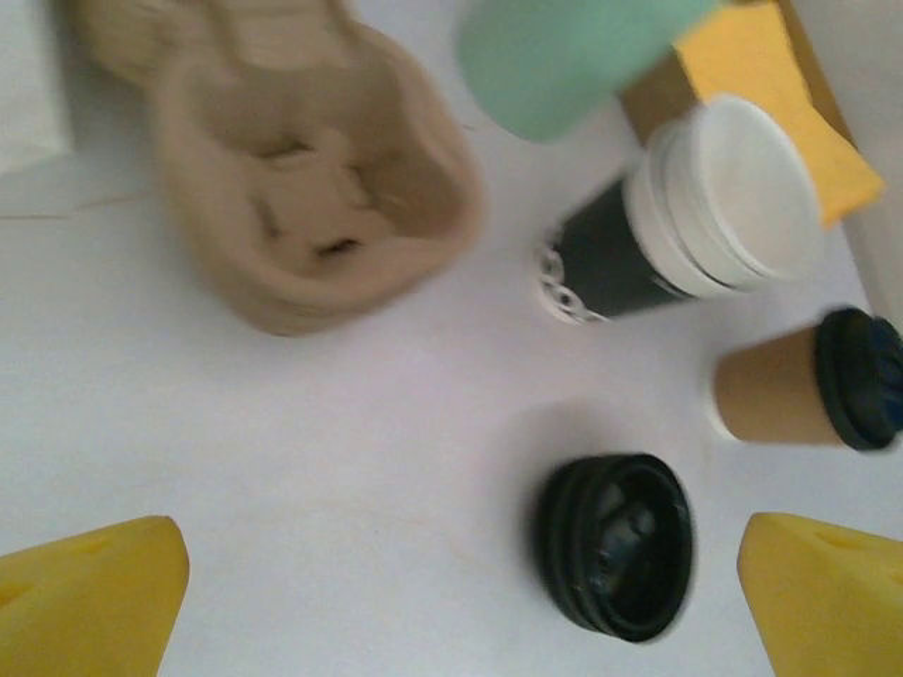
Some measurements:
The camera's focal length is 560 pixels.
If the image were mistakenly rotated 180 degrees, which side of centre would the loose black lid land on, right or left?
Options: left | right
left
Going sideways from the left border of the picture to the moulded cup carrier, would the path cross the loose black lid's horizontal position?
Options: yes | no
no
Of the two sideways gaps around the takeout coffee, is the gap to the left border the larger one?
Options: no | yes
yes
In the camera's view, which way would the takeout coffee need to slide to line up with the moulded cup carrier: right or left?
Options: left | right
left
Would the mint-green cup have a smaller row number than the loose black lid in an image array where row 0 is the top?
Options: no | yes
yes
